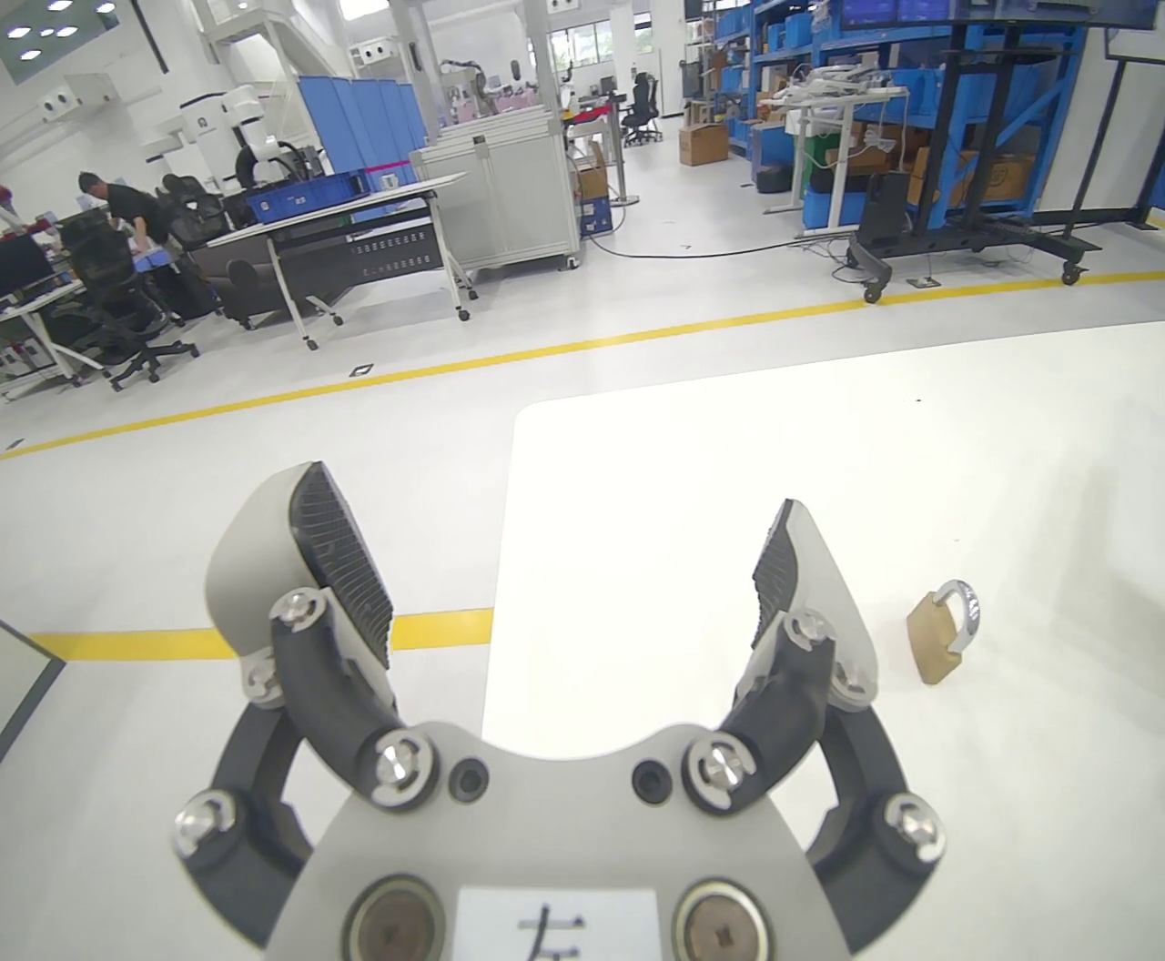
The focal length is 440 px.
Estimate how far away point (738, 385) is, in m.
0.481
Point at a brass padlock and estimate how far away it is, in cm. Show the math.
Location: (936, 645)
Edge pixels: (918, 605), (963, 650)
Span in pixels = √((963 − 918)² + (650 − 605)²) = 64 px
Actual span ≈ 3.4 cm
Depth = focal length × actual span / span in pixels = 440 × 3.4 / 64 = 23.4 cm
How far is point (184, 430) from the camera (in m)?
2.375
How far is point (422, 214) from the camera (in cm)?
251.1
